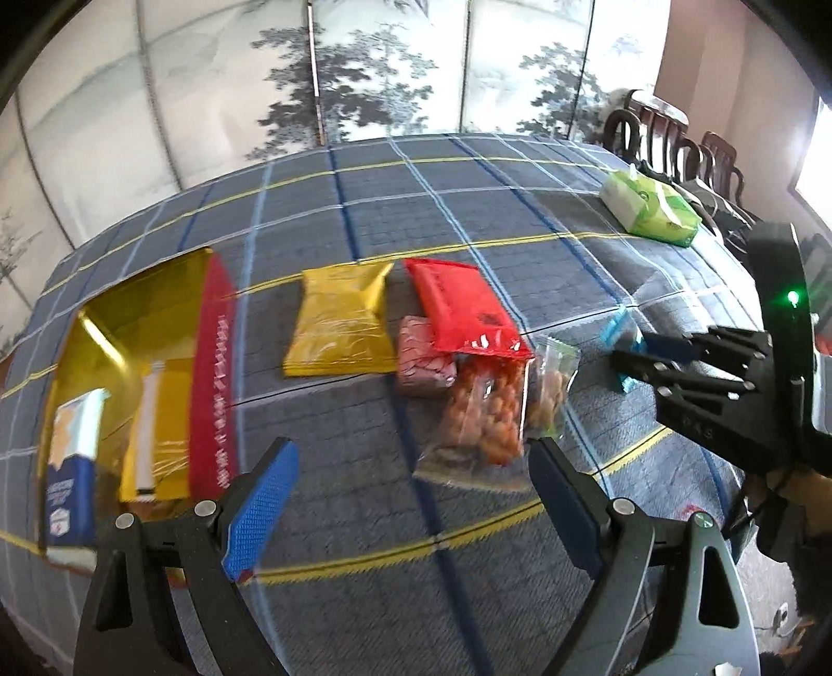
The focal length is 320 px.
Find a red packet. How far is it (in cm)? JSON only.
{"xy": [463, 307], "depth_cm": 19.7}
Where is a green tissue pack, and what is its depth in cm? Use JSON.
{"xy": [650, 208], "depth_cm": 28.8}
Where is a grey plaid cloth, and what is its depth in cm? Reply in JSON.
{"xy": [364, 219], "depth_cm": 30.4}
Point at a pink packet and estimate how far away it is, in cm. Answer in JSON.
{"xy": [419, 359], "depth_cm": 17.9}
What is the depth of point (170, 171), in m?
0.661
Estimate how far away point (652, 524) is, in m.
0.056
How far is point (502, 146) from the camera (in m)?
0.466
